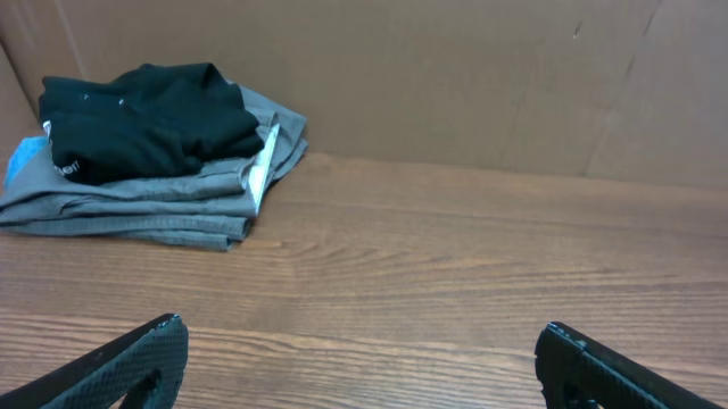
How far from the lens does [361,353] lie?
28.7cm

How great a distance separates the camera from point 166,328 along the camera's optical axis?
0.086 meters

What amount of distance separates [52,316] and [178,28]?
1.333 ft

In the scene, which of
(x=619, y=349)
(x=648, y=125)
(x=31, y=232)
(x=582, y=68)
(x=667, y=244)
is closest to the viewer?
(x=619, y=349)

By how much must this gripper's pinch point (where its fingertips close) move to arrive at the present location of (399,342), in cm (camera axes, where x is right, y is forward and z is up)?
(2.9, 20.4, -7.7)

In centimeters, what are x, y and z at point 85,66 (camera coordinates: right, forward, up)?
(-41.8, 54.7, 20.9)

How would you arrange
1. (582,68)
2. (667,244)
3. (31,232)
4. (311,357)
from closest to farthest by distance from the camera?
(311,357) < (31,232) < (667,244) < (582,68)

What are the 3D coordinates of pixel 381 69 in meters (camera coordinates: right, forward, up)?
(0.024, 0.540, 0.199)

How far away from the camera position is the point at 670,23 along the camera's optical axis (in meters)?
0.503

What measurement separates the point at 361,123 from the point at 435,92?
0.401 feet

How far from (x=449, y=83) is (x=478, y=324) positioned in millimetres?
366

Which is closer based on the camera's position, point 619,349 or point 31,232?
point 619,349

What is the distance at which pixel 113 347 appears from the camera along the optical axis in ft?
0.237

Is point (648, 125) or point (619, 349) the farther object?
point (648, 125)

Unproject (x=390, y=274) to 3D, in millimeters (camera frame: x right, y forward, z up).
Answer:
(25, 371, -69)

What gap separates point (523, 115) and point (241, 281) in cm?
47.8

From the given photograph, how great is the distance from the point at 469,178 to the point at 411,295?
0.291m

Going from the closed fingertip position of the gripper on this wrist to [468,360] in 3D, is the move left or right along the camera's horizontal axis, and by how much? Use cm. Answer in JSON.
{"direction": "right", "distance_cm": 8.2}

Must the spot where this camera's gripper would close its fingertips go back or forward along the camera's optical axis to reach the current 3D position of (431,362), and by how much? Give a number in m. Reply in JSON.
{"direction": "forward", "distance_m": 0.190}

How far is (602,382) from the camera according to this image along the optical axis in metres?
0.071

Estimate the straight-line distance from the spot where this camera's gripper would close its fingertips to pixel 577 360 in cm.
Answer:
4.9

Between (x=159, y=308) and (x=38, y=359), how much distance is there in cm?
8.0

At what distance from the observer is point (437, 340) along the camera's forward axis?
0.304m

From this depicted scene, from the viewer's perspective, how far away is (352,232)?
0.425 meters

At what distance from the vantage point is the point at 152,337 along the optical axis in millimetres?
80

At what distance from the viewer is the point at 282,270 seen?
36.0cm
